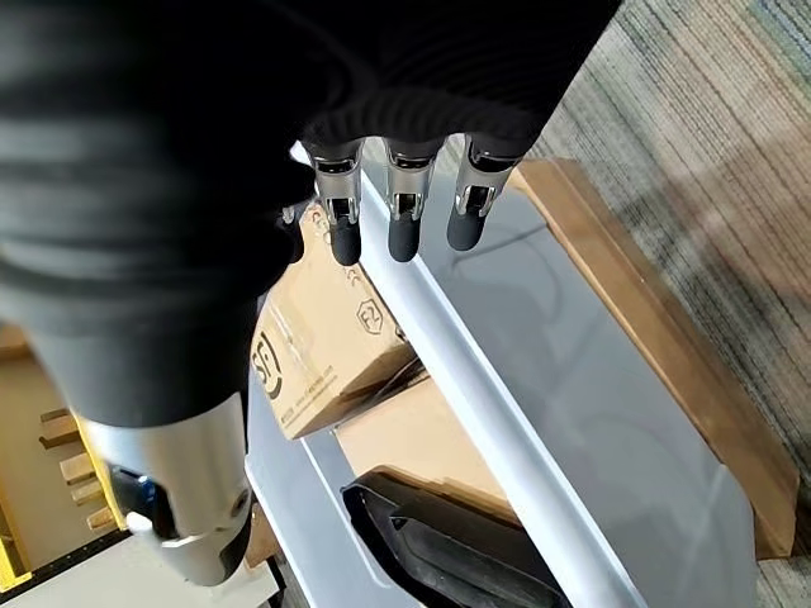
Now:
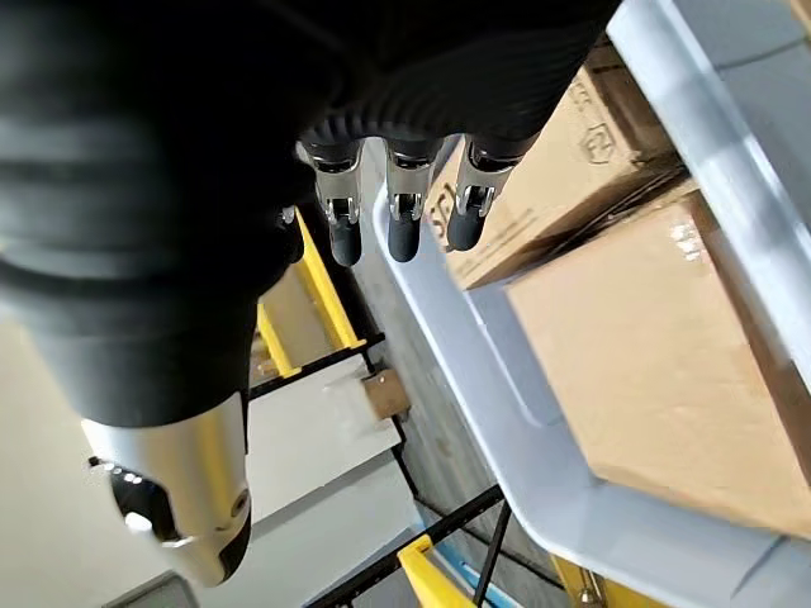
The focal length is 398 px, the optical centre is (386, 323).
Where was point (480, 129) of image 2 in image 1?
on the gripper
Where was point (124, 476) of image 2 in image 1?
on the gripper
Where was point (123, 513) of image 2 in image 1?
on the gripper
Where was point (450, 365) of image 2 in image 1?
[282, 526]
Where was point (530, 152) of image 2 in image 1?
[322, 314]
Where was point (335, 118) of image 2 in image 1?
on the gripper
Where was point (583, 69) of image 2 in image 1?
hidden
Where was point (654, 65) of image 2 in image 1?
[379, 265]
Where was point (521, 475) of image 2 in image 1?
out of view
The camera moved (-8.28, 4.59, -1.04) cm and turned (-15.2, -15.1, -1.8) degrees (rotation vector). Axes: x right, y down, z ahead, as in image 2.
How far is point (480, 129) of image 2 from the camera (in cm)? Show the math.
Match in image 1: it moves with the camera, so can't triangulate
Depth by eye: about 9.0 cm
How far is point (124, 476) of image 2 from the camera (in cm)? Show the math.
Match in image 1: it moves with the camera, so can't triangulate
Depth by eye: about 6.8 cm
